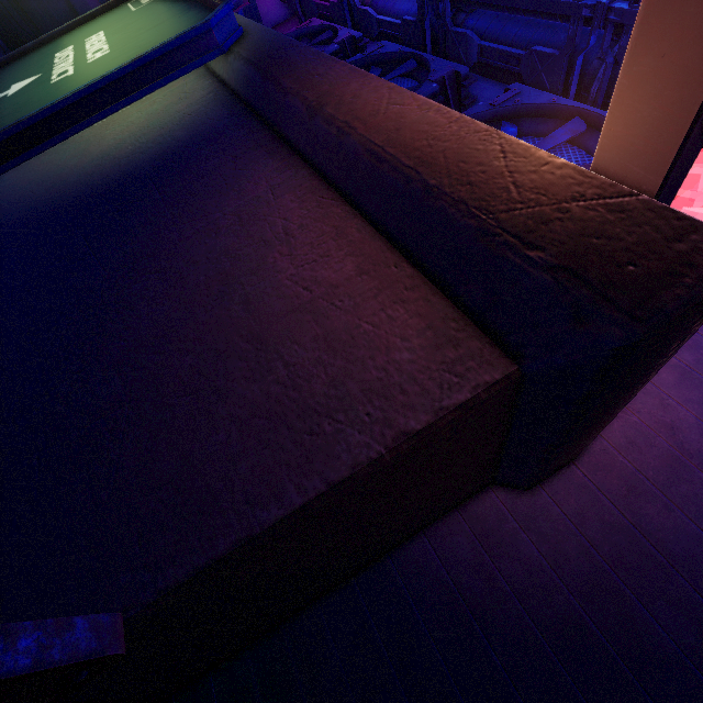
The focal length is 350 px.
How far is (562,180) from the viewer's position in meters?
2.11

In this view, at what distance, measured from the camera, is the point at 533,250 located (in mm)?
1896

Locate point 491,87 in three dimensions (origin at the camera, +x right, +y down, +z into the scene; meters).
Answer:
(3.69, -6.96, 9.27)

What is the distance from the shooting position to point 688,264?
1623 millimetres

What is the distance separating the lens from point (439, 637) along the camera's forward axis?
3.77m

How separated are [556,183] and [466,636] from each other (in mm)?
4335

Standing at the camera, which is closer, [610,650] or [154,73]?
[610,650]

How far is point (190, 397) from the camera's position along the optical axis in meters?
2.50

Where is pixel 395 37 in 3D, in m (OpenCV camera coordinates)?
(1.48, -10.45, 11.71)

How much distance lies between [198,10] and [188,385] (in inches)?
297

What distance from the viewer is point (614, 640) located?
11.2 feet

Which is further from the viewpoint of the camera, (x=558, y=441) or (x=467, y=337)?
(x=558, y=441)

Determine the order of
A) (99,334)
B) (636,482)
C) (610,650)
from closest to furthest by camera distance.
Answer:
(99,334)
(610,650)
(636,482)

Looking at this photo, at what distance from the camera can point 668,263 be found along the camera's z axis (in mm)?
1652

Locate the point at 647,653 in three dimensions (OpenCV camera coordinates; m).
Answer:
(2.80, 2.85, 3.32)

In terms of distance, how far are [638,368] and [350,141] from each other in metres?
2.77

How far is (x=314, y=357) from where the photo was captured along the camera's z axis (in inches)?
94.3

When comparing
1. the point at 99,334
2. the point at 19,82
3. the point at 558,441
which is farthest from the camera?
the point at 19,82

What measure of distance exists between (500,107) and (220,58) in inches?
209

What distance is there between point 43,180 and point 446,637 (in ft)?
28.3

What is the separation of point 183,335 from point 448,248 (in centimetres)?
215

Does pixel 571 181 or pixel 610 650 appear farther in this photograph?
pixel 610 650

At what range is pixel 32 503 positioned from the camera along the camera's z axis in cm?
238
